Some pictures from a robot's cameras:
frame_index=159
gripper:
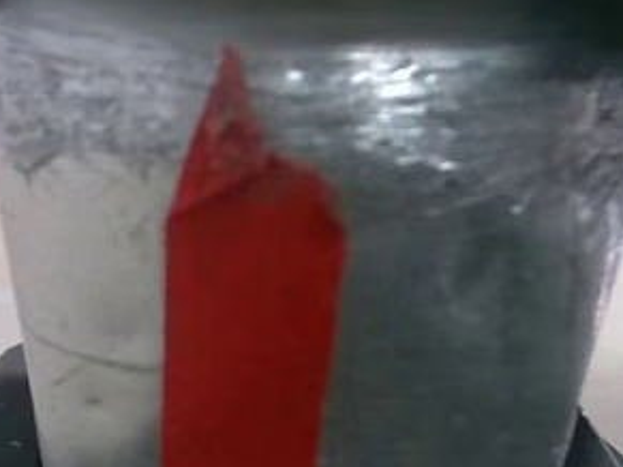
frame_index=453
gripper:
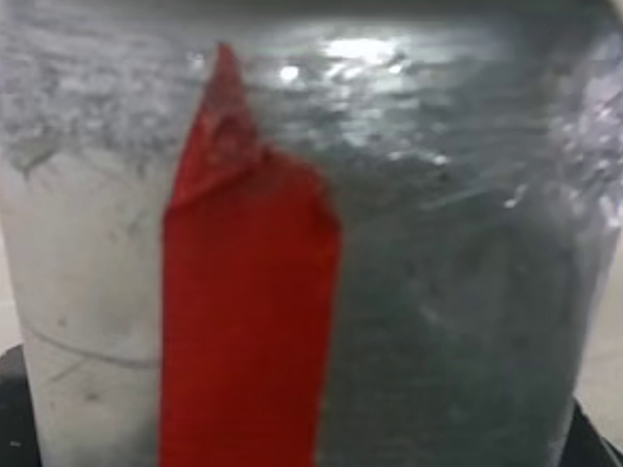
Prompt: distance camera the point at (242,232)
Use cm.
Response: 5.9

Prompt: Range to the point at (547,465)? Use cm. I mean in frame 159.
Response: 6.4

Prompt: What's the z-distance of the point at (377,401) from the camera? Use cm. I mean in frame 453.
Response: 5.7

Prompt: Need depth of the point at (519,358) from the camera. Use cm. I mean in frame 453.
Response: 5.9

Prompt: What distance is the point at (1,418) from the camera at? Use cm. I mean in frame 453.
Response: 6.7

